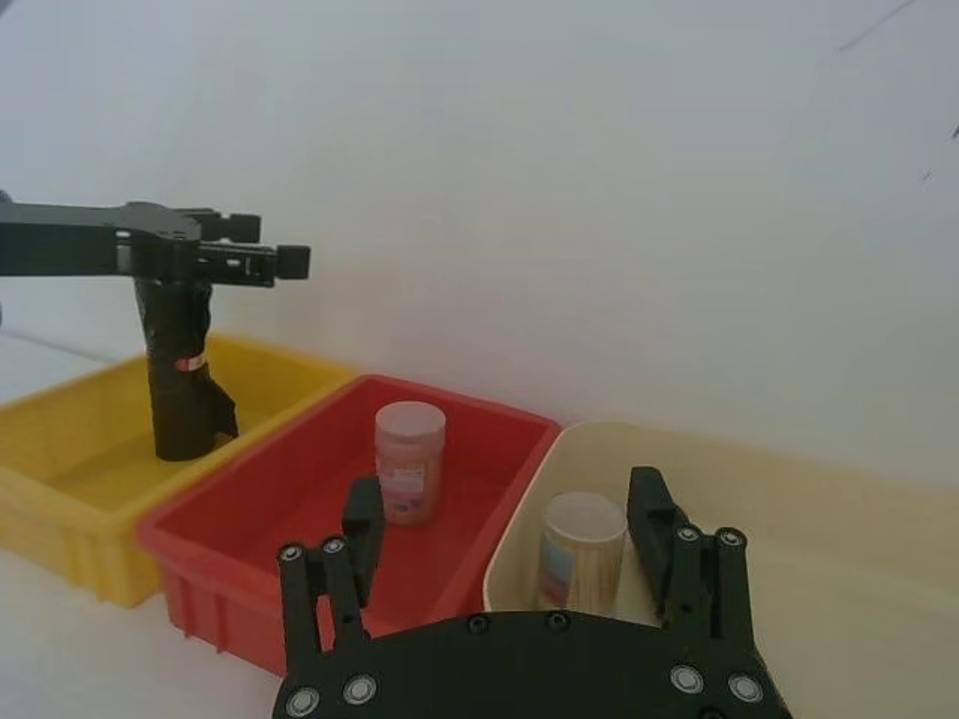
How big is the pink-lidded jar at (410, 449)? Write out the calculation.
True span ~ 9.0 cm
Edges: (410, 402), (410, 523)
Apparent span = 523 - 402 = 121 px
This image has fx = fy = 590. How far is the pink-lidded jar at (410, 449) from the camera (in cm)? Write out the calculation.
Depth = focal length * true span / apparent span = 590 * 9.0 / 121 = 43.9 cm
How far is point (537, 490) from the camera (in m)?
0.39
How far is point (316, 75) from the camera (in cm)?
47.6
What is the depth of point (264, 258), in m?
0.37
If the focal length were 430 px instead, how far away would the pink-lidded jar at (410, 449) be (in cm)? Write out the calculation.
Depth = focal length * true span / apparent span = 430 * 9.0 / 121 = 32.0 cm
